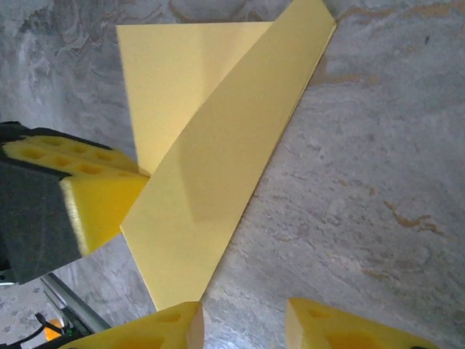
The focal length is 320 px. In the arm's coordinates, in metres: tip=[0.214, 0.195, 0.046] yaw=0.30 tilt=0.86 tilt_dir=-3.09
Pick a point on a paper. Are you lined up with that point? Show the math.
Paper: pixel (216, 145)
Spot straight below the gripper: (313, 276)
Error right in the picture: about -0.036 m
Error up in the picture: about 0.047 m
Picture right, in the arm's axes = (cos(yaw), sin(yaw)) = (cos(0.30), sin(0.30)) = (0.955, 0.296)
Picture up, in the arm's axes = (-sin(yaw), cos(yaw)) = (-0.296, 0.955)
Move = error right * picture right + error up * picture up = -0.036 * (0.955, 0.296) + 0.047 * (-0.296, 0.955) = (-0.048, 0.034) m
Goal = tip + move = (0.214, 0.195) + (-0.048, 0.034) = (0.166, 0.229) m
Length of the move = sqrt((-0.048)^2 + 0.034^2) = 0.059 m
Lined up (within 0.02 m)? 0.059 >= 0.02, so no
